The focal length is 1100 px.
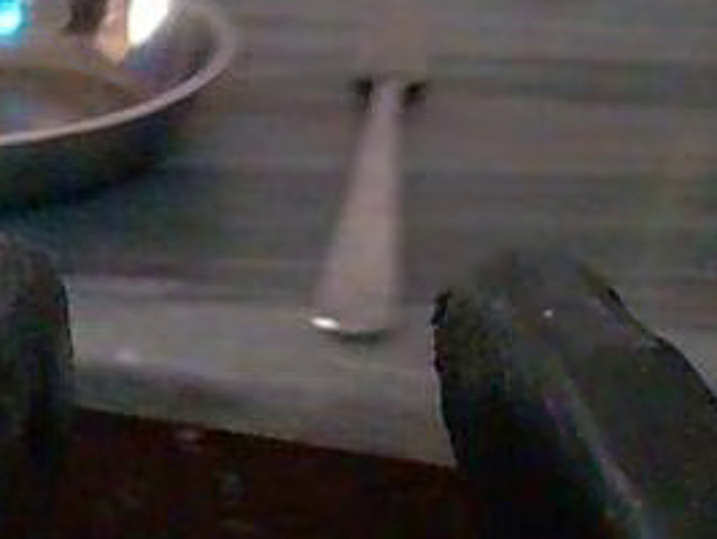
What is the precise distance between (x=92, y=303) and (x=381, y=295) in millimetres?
63

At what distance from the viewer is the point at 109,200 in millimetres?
267

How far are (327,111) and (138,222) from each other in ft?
0.275

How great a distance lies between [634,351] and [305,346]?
149 millimetres

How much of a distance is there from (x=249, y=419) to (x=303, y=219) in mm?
71

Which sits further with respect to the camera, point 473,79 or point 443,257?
point 473,79

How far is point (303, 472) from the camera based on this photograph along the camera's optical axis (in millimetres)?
215

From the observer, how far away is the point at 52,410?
0.281ft

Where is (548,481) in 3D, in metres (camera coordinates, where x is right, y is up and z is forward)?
(0.012, -0.014, 0.077)

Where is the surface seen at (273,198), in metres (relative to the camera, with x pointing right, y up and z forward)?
(-0.022, 0.018, 0.278)

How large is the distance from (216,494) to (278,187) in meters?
0.093

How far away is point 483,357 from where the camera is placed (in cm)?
9.1

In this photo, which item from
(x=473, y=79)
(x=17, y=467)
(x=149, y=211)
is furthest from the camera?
(x=473, y=79)

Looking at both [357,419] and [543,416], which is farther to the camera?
[357,419]

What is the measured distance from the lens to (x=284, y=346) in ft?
0.743

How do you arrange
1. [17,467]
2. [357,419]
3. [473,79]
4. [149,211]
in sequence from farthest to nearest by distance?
[473,79]
[149,211]
[357,419]
[17,467]

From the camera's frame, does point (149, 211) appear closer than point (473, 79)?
Yes

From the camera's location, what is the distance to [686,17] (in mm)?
422

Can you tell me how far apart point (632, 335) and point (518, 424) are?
0.011 meters

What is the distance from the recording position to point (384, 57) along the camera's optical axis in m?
0.367

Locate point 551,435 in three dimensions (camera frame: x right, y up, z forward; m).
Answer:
(0.013, -0.011, 0.077)

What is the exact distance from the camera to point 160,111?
0.250 m

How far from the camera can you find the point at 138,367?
21.8 centimetres
